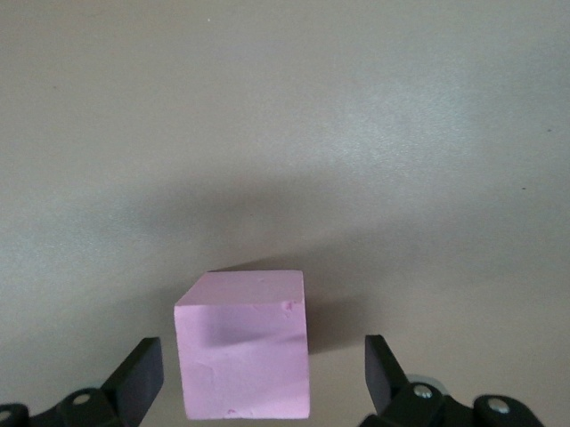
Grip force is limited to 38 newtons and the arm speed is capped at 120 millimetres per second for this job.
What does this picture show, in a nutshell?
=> It shows a pink block on a pale surface between the two black fingers of a gripper.
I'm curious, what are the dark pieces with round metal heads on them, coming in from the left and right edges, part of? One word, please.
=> Gripper
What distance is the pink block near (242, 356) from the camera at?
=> Close to 6.6 inches.
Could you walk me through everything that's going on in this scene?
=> A pink block with a few small nicks sits on a plain, pale surface, casting soft shadows behind it and to its right. Two black gripper fingers with visible screws reach in from the lower left and lower right, one on either side of the block. The rest of the surface is mostly bare, with a soft patch of light and a few tiny specks.
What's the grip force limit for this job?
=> The grip force limit is 38 newtons.
